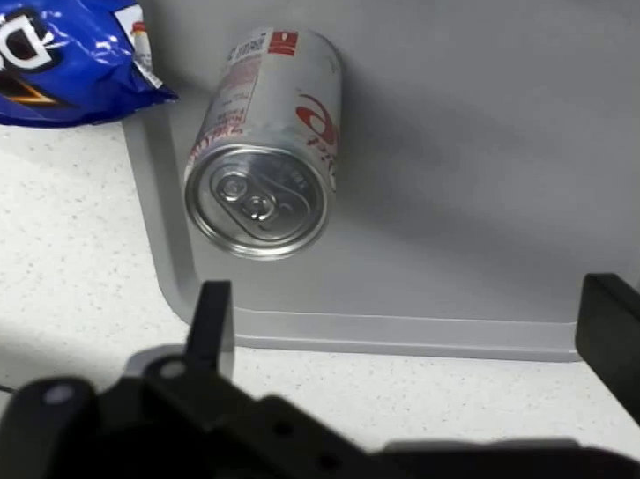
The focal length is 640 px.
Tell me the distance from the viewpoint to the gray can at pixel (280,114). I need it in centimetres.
23.0
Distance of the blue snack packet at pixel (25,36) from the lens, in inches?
10.2
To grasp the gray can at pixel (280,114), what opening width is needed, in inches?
2.1
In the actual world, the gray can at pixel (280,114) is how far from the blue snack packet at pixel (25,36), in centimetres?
11.4
